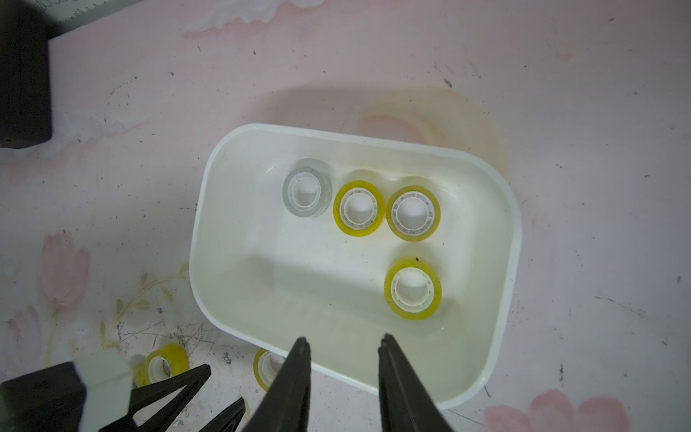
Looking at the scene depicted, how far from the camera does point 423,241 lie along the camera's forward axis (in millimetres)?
226

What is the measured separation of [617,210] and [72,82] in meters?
0.675

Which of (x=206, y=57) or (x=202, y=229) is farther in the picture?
(x=206, y=57)

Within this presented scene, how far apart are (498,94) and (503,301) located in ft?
0.550

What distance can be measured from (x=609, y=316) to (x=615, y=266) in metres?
0.037

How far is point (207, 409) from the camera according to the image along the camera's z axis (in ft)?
0.932

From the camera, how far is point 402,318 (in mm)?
230

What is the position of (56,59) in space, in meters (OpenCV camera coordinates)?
(-0.444, -0.220, 0.376)

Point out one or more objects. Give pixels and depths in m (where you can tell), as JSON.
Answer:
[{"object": "transparent tape", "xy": [359, 209]}, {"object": "white storage box", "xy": [317, 299], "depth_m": 0.253}]

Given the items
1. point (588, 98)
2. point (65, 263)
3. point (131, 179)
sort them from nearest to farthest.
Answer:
1. point (588, 98)
2. point (131, 179)
3. point (65, 263)

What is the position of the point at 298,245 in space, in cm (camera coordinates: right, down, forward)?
(-4.6, 3.3, 25.9)

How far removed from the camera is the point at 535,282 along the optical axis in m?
0.205

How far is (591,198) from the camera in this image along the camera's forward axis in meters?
0.197

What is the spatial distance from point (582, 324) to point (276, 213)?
288 millimetres

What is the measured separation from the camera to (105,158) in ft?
1.120

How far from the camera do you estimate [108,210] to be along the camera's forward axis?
33.6 centimetres

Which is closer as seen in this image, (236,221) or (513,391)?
(513,391)

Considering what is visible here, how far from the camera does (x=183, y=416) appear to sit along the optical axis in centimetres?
29.2
